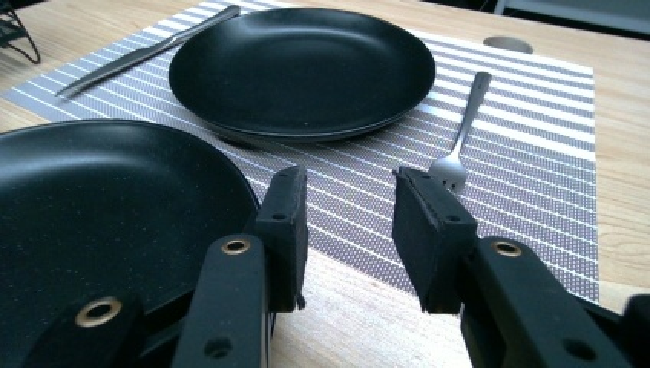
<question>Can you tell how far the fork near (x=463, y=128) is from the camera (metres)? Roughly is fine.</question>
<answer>0.24 m</answer>
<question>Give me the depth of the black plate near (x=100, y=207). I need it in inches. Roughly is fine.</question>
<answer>7 in</answer>
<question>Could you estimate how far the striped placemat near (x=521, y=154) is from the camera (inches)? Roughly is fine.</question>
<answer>9 in</answer>
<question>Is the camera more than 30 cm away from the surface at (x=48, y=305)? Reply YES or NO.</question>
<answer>NO</answer>
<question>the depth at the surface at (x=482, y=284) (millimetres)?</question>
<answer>66 mm</answer>
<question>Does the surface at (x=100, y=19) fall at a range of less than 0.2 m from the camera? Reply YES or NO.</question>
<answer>NO</answer>
